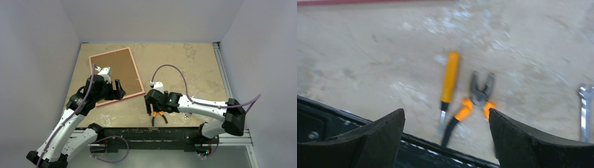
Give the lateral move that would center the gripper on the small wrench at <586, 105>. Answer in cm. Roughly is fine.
20 right

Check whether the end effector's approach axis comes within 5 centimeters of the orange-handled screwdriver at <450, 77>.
yes

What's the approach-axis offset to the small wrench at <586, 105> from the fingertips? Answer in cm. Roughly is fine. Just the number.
4

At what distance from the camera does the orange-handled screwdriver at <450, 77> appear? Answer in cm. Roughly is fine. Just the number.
22

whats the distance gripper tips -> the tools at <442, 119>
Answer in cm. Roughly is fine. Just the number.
10

